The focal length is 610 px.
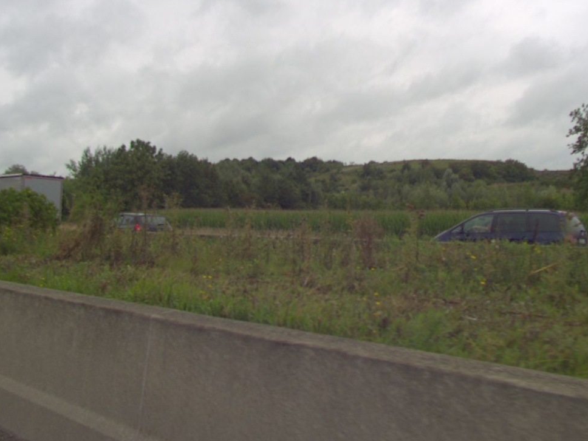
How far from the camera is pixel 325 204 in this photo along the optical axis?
247 inches

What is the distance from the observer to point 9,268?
6609 mm

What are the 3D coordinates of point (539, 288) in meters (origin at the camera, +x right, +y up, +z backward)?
(1.86, -0.50, -4.55)

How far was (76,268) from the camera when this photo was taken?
6.64 metres

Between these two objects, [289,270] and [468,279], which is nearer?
[468,279]

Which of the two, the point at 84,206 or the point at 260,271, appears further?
the point at 84,206

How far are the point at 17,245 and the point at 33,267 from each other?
225cm

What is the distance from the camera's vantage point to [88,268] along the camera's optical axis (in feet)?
22.1

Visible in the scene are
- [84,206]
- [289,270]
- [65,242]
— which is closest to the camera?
[289,270]

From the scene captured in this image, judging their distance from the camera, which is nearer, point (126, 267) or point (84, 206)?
point (126, 267)

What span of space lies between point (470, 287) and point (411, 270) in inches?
43.4

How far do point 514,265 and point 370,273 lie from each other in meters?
1.21

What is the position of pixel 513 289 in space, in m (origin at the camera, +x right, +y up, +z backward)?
(1.59, -0.48, -4.36)

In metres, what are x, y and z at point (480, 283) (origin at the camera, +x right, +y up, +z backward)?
(1.40, -0.46, -4.52)

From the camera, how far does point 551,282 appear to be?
459 cm

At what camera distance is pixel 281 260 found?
6.37m

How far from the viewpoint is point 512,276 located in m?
4.92

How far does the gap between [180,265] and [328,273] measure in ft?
5.67

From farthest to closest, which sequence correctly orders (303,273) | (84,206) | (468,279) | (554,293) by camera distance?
(84,206)
(303,273)
(468,279)
(554,293)

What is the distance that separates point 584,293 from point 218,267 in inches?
130

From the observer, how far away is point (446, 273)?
16.3 feet

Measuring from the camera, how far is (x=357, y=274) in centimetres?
491

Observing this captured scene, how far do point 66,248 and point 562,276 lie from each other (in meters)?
5.81
